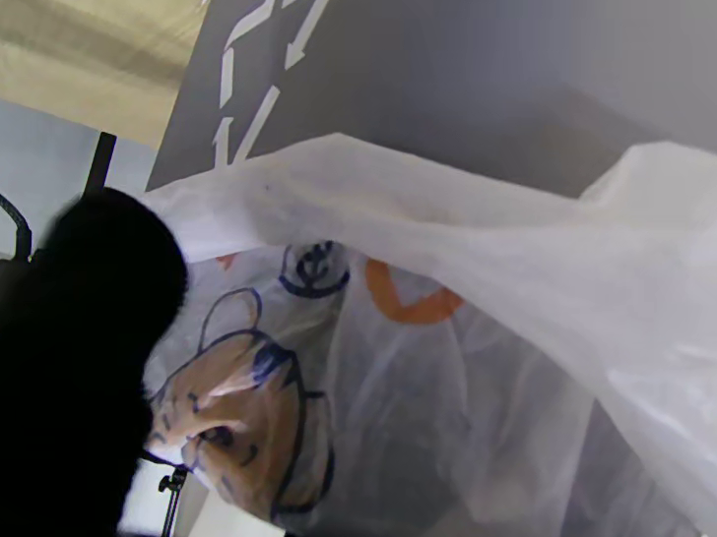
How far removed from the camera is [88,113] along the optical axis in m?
0.626

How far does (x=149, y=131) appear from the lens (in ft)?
2.086

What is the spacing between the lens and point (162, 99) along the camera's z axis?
1.787 ft

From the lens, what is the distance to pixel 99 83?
0.537m

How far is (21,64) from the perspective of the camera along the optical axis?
1.780 ft

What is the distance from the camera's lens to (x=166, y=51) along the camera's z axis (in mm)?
453

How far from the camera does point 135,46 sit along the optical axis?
455 mm

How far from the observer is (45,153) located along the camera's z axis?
1.011m
